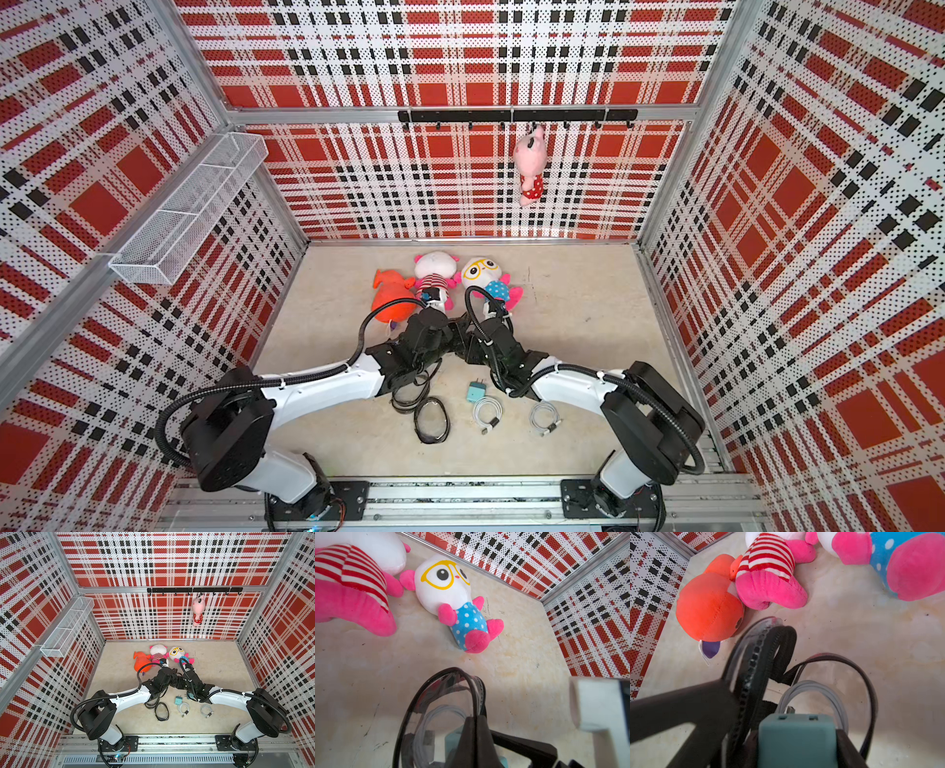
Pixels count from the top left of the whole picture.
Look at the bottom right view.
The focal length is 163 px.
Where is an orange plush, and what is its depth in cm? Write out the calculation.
Pixel: (710, 610)
Edge pixels: (677, 601), (738, 596)
Size in the image = sqrt((738 - 677)**2 + (601 - 596)**2) = 61 px
Actual size ~ 9.3 cm
Depth = focal length * actual size / size in the image = 163 * 9.3 / 61 = 24.9 cm
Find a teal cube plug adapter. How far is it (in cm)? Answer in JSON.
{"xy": [796, 750], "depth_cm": 7.4}
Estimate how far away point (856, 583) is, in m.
0.23
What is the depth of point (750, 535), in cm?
26.9
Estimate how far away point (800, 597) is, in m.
0.24
